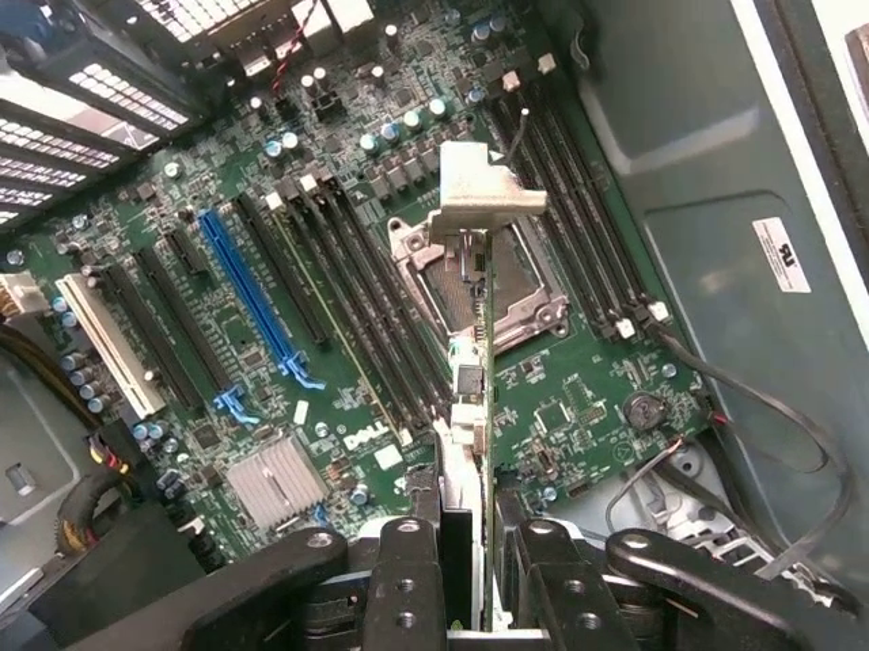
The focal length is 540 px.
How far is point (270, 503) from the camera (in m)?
0.303
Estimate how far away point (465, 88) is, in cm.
28.4
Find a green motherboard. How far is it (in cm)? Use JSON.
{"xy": [592, 400], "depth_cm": 31.3}
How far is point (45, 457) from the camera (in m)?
0.268
